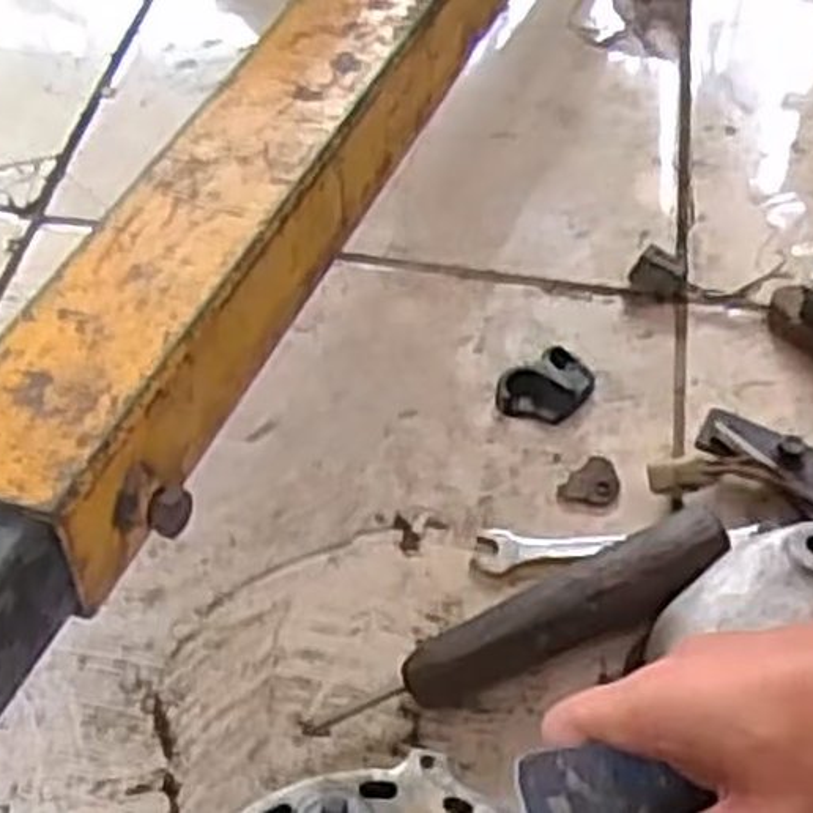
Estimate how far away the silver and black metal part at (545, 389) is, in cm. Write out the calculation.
Endpoints: (496, 386), (595, 386)
Physical size ≈ 5.6 cm
Apparent size = 595 − 496 = 99 px
Focal length ≈ 1220 px
Depth = focal length × physical size / apparent size = 1220 × 5.6 / 99 = 69.0 cm
